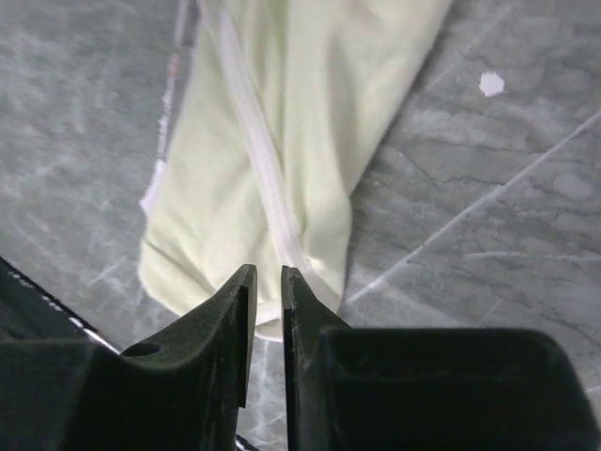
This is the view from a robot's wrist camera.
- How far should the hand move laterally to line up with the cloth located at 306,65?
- 1.3 cm right
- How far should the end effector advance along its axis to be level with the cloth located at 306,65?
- 5.0 cm
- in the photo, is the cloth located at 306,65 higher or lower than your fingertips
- higher
